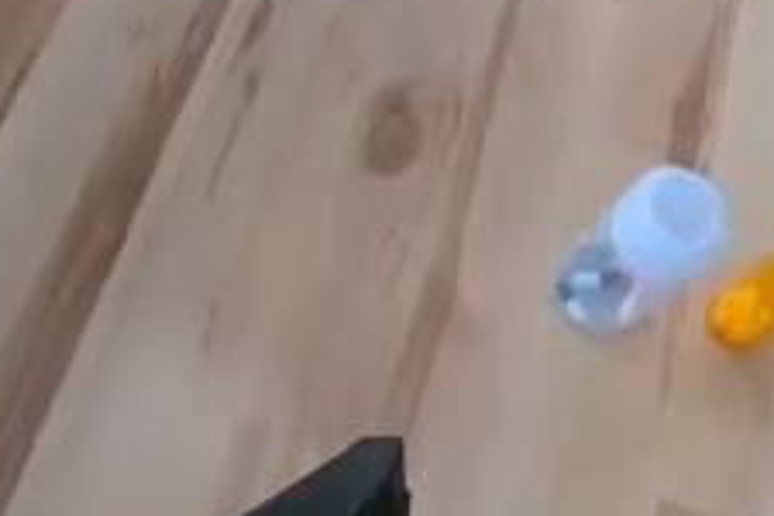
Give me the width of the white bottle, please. Around 31 mm.
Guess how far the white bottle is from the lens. Around 332 mm.
